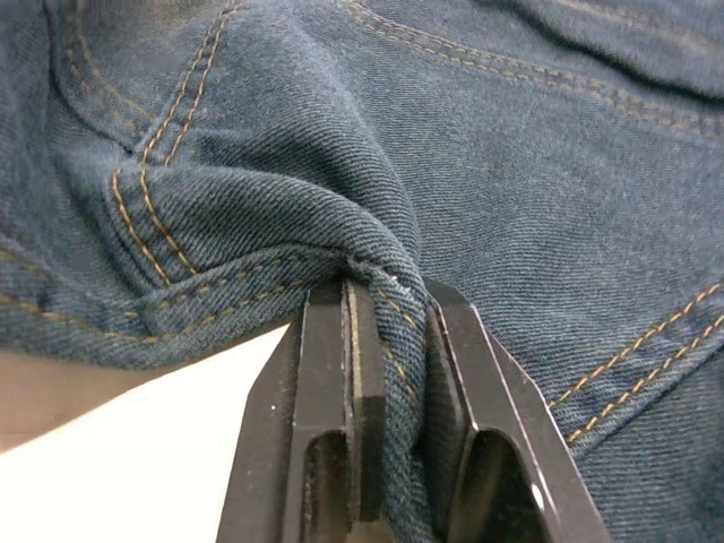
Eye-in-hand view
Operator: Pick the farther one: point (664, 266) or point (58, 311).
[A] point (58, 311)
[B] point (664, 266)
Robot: B
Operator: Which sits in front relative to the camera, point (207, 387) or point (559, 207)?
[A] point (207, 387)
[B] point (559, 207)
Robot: A
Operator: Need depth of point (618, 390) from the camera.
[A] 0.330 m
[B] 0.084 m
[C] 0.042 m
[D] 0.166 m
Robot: B
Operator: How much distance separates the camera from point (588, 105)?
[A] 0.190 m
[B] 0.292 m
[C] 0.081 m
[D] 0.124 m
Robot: D
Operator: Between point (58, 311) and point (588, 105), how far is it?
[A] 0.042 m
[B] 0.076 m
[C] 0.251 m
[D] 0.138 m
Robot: D
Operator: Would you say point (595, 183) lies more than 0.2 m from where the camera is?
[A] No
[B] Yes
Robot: A
